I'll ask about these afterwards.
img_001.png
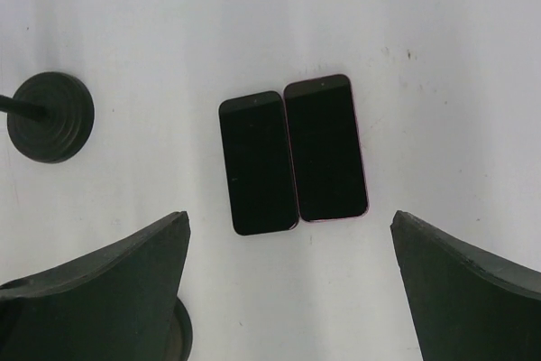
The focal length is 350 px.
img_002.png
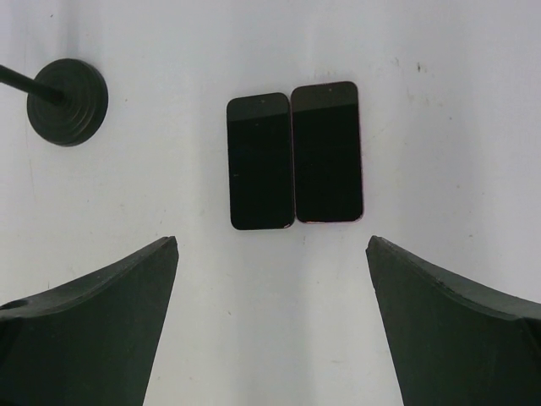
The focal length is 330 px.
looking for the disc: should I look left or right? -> left
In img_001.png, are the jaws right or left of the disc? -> right
